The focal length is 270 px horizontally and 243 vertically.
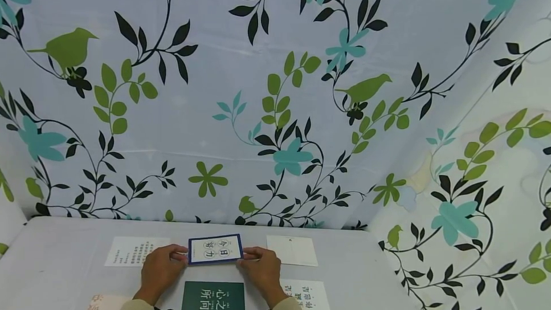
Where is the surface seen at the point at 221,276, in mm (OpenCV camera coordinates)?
(-135, 337, 663)

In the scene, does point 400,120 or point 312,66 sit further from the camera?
point 400,120

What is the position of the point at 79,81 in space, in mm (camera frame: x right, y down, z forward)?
(-362, -152, 481)

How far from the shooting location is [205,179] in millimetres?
699

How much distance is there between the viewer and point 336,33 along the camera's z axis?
53.0 centimetres

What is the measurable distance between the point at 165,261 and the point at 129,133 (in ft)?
1.060

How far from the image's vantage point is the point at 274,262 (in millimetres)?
640

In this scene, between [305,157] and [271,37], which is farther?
[305,157]

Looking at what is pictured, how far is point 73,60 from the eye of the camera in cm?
45.9

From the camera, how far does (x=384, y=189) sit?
2.863 feet

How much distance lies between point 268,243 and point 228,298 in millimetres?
206

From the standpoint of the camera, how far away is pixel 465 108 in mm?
660

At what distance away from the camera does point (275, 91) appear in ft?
1.903

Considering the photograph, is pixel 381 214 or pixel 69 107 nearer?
pixel 69 107

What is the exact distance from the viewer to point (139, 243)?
68.2 cm

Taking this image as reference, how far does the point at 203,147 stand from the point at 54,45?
34.1cm

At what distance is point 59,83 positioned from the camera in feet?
1.558

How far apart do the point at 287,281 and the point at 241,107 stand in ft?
1.668

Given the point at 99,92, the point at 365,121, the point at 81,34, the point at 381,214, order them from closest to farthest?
1. the point at 81,34
2. the point at 99,92
3. the point at 365,121
4. the point at 381,214

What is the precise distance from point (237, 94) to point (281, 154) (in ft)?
0.680

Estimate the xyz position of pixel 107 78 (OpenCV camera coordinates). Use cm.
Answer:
(-31.4, -15.9, 49.2)

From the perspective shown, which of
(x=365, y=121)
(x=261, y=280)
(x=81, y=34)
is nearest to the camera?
(x=81, y=34)

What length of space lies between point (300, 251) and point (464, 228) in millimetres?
397
